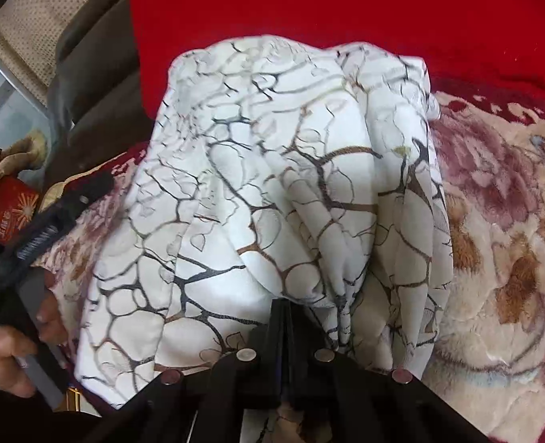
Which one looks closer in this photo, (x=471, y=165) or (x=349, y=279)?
(x=349, y=279)

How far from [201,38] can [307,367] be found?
1.473 ft

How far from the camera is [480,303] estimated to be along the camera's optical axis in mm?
102

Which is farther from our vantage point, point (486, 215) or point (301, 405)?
point (486, 215)

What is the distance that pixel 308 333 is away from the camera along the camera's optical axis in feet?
0.297

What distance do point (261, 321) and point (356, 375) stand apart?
5.5 centimetres

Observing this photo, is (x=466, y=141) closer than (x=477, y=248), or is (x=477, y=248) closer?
(x=477, y=248)

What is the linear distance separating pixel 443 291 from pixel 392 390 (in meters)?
0.060

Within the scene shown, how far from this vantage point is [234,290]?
0.115 meters

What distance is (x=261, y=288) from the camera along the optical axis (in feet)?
0.372

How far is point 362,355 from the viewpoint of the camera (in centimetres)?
9.1

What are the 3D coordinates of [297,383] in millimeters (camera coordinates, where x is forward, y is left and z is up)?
(66, -8, -51)

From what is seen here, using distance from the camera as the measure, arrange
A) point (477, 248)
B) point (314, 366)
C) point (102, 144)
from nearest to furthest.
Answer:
point (314, 366)
point (477, 248)
point (102, 144)

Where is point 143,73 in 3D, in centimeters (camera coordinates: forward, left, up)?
(36.6, 25.1, 28.9)

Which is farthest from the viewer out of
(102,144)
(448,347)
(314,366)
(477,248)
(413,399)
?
(102,144)

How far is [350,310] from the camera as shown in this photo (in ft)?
0.340

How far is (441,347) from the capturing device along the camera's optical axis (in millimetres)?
99

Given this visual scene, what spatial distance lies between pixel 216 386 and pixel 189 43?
457 millimetres

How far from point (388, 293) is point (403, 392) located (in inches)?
2.00

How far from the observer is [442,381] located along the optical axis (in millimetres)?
88

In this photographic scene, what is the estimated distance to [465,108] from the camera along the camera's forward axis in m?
0.190

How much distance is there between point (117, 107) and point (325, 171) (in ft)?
1.770

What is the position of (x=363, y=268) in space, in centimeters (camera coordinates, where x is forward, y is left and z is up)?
(10.5, -4.1, -2.1)
